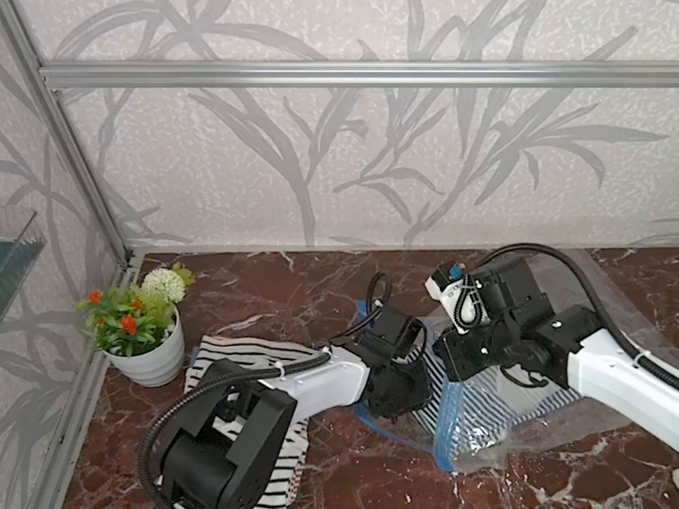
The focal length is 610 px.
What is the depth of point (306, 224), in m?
1.226
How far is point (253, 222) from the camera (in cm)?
122.5
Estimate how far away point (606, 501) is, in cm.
90.7
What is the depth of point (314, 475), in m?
0.933
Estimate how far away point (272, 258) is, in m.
1.225
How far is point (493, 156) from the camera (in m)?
1.113
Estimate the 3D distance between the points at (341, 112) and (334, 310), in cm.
35.6
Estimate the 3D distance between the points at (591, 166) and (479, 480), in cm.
61.4
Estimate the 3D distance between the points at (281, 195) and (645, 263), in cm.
74.1
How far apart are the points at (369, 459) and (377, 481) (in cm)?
4.0
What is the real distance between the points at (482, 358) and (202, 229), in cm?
73.0
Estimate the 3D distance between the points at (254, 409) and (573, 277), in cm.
38.2
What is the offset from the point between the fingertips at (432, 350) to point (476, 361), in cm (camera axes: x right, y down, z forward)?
4.7, 0.7, -10.6
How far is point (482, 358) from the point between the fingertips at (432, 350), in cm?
13.4
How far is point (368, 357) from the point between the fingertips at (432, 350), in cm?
14.7
